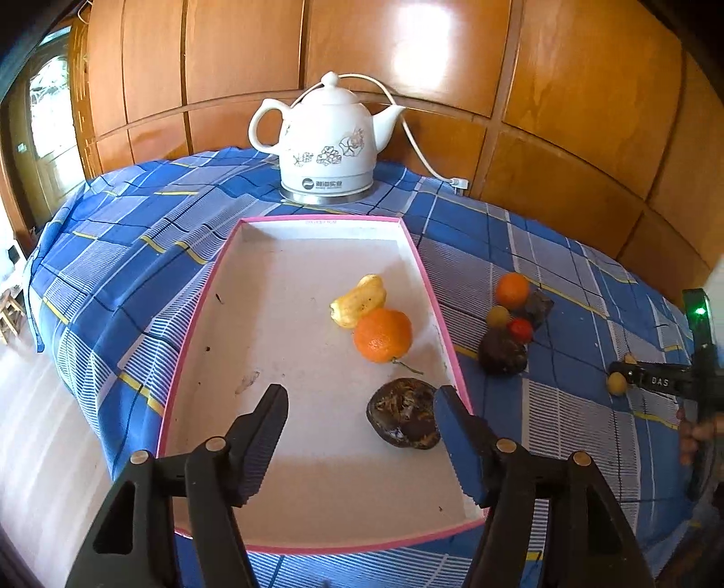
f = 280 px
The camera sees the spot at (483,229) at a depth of 373 mm.
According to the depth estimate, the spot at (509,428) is 174 mm from the camera.
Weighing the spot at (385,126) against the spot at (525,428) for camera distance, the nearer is the spot at (525,428).
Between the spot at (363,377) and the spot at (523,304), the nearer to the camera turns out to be the spot at (363,377).
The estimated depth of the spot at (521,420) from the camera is 180 mm.
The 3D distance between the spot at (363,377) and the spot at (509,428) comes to 118 mm.
